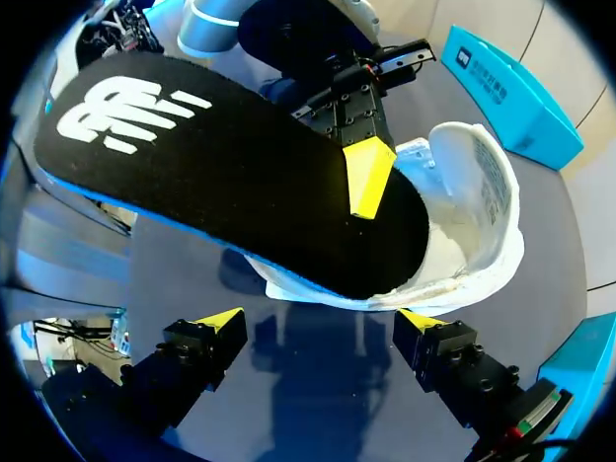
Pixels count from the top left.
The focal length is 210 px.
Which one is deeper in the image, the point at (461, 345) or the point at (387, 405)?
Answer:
The point at (387, 405).
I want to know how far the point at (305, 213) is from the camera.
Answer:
Approximately 80 millimetres.
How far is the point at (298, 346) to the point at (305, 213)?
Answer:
Approximately 153 millimetres.
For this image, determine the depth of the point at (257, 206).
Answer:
Approximately 67 millimetres.
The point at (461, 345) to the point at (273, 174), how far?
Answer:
Approximately 103 millimetres.
